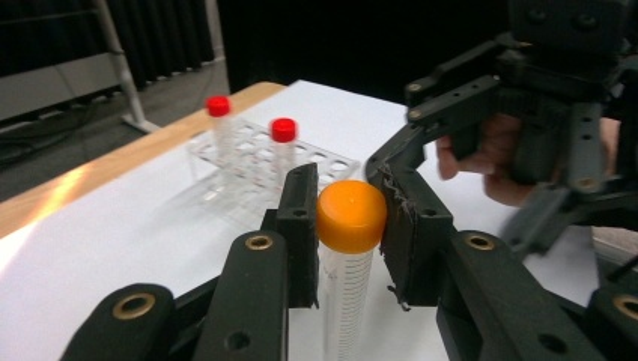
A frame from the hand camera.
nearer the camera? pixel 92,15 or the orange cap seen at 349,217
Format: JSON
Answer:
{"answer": "orange cap seen at 349,217"}
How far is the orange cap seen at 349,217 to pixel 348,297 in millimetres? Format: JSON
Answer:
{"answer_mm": 34}
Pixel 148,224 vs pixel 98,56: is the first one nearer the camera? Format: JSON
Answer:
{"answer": true}
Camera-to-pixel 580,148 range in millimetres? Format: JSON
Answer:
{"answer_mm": 130}
